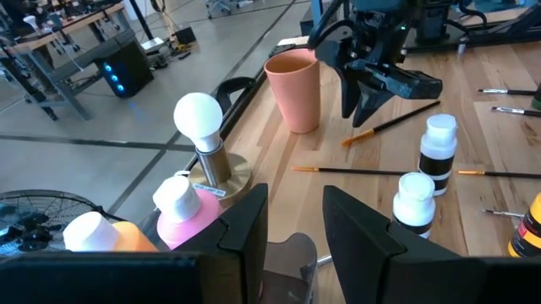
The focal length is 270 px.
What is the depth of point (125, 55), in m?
3.06
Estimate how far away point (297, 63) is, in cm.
44.8
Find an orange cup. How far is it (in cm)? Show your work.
Pixel: (303, 116)
Edge pixels: (286, 52), (314, 129)
Span in the image = √((314 - 286)² + (129 - 52)²) = 82 px
True span ≈ 13.6 cm
Distance = focal length × true span / span in the image = 270 × 13.6 / 82 = 44.8 cm
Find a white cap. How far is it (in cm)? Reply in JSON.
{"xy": [90, 233], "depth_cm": 18.2}
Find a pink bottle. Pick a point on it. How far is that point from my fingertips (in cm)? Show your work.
Where the fingertips would meet: at (297, 202), depth ≈ 11.0 cm
Pink bottle: at (190, 208), depth ≈ 19.7 cm
Ahead = object depth - fingertip depth = 19.7 - 11.0 = 8.7 cm
Right of the fingertips ≈ -6.9 cm
Down from the fingertips ≈ 2.0 cm
Distance = √(ahead² + right² + down²) = √(8.7² + (-6.9)² + 2.0²) = 11.3 cm
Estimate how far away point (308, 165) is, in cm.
41.8
